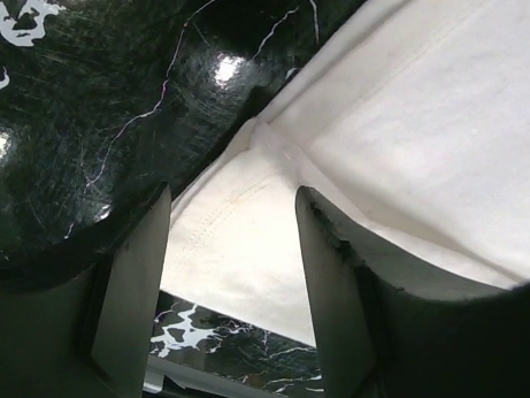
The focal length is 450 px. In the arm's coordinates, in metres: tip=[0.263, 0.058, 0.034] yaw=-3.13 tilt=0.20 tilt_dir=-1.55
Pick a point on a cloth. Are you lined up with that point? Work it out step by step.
Cloth: at (447, 123)
Where the gripper would land: (233, 157)
Error right in the image ≈ 0.076 m
Error up in the image ≈ 0.015 m
Image right, in the arm's axes = (cos(yaw), sin(yaw)) = (cos(-3.13), sin(-3.13)) = (-1.000, -0.012)
Image up, in the arm's axes = (-sin(yaw), cos(yaw)) = (0.012, -1.000)
Move = error right × image right + error up × image up = 0.076 × (-1.000, -0.012) + 0.015 × (0.012, -1.000) = (-0.076, -0.016) m
New position = tip + move = (0.263, 0.058) + (-0.076, -0.016) = (0.187, 0.042) m
Length of the move = √((-0.076)² + (-0.016)²) = 0.078 m
Lined up (within 0.02 m)? 0.078 ≥ 0.02, so no
